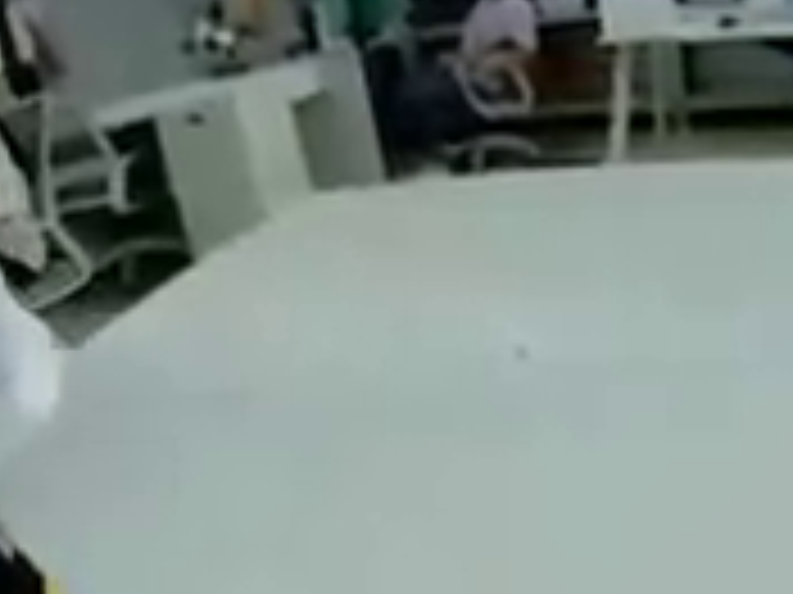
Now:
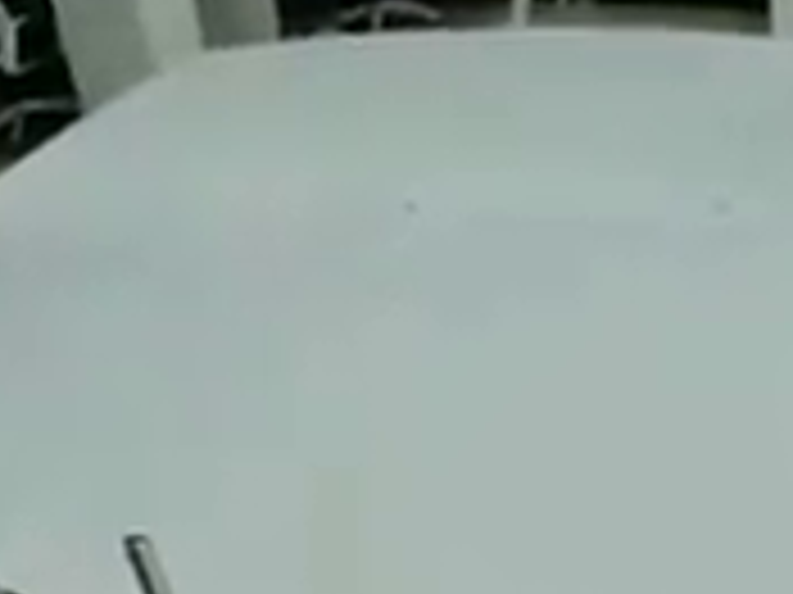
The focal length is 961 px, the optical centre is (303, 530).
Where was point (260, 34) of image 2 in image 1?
[367, 174]
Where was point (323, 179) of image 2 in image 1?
[437, 325]
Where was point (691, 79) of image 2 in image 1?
[789, 210]
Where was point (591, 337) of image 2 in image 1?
[703, 482]
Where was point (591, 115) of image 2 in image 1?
[694, 253]
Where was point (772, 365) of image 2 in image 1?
out of view
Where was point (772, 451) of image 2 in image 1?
out of view
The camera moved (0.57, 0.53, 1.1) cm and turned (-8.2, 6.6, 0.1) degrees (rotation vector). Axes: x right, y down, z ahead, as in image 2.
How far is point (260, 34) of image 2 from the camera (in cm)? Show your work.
In image 1: (367, 174)
Lens distortion: too large to triangulate
Depth by eye ≈ 375.8 cm
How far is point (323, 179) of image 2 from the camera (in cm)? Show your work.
In image 1: (437, 325)
Lens distortion: too large to triangulate
Depth by eye ≈ 73.8 cm
